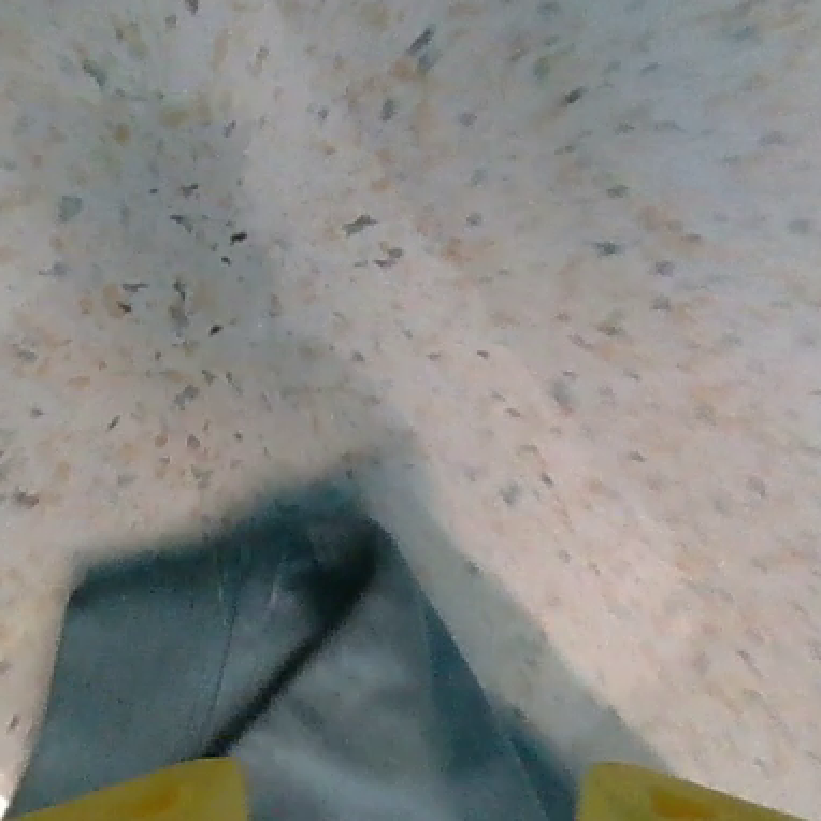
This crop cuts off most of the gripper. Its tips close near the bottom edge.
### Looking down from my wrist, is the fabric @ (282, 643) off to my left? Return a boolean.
True

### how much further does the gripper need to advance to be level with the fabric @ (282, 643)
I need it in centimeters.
About 4.6 centimeters.

